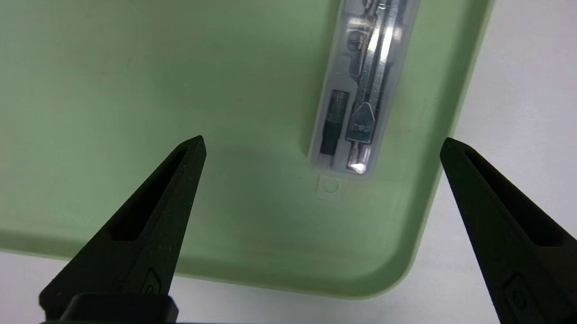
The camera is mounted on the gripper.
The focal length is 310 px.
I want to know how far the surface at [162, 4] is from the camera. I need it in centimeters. Around 15.7 cm.
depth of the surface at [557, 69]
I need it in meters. Around 0.158 m.
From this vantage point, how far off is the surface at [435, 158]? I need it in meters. Around 0.172 m.
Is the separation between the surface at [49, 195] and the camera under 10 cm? No.
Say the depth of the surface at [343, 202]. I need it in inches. Around 7.3 in.
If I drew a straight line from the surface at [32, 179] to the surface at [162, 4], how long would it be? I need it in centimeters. Around 13.5 cm.
